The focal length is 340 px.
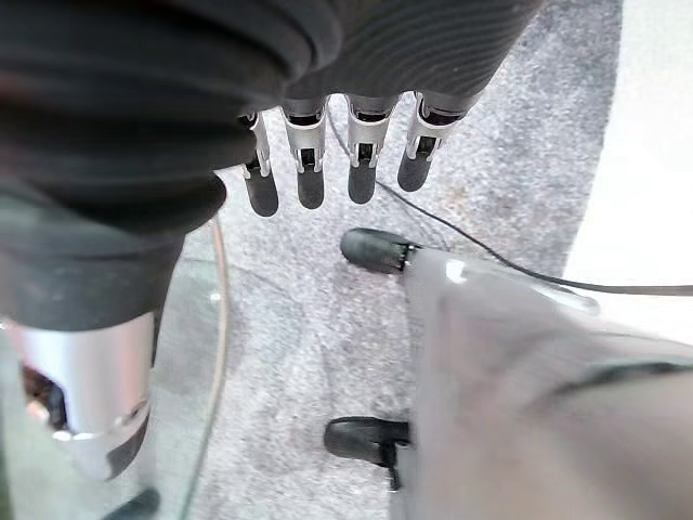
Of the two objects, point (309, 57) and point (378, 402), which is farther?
point (378, 402)

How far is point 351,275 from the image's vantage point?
624 millimetres

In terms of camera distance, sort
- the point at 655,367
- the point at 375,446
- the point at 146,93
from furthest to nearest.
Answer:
1. the point at 375,446
2. the point at 655,367
3. the point at 146,93

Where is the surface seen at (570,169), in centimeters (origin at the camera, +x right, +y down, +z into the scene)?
(42.1, -19.0, 60.8)

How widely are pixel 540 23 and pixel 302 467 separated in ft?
2.979

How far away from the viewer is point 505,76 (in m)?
0.609

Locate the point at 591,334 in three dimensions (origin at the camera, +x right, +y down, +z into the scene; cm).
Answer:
(10.8, 2.3, 14.3)

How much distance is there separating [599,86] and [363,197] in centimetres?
67.2

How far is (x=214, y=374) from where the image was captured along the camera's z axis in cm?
66.1

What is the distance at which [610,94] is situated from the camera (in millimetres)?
598

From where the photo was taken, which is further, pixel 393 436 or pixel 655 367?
pixel 393 436

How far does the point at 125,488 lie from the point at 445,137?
0.861 meters

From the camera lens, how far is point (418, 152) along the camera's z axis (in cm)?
14.5

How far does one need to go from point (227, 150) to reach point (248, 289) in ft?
1.966

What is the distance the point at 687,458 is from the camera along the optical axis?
0.363ft

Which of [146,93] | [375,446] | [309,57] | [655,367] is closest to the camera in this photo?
[146,93]

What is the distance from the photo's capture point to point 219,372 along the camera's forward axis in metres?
0.660

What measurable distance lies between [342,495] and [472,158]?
66.5cm

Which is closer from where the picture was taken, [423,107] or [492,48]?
[492,48]

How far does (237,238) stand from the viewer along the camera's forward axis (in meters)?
0.639

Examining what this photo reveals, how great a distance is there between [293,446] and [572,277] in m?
0.593

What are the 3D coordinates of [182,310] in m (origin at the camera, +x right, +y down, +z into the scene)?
(-0.281, 0.062, 0.660)

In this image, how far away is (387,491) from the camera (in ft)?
2.113
